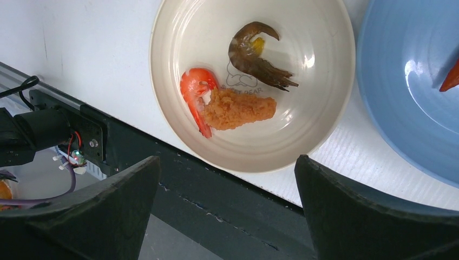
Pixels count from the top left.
- To get my fingers lined up with the dark brown shrimp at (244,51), which way and how far do I move sideways (mm)? No need to be exact.
- Right by 14 mm
- To get my fingers lined up with the blue plate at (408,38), which way and how far do I move sideways (mm)? No need to be exact.
- Right by 130 mm
- To get my fingers lined up with the bowl at (196,26), which way and how far do I move sideways (mm)? No need to be exact.
- Left by 33 mm
